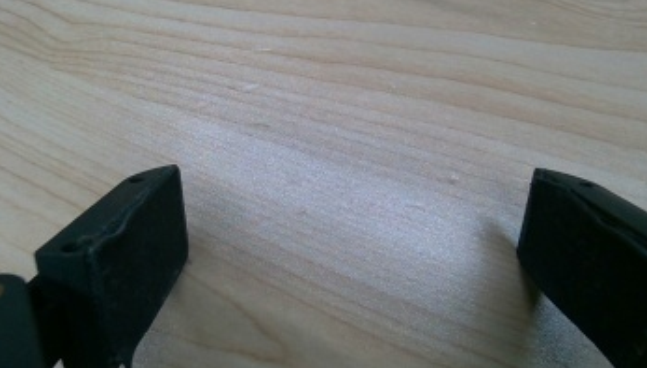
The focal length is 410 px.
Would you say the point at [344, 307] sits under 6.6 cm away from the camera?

No

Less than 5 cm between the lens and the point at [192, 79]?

No

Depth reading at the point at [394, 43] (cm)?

13.1 cm

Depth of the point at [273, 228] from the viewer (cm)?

10.4 cm

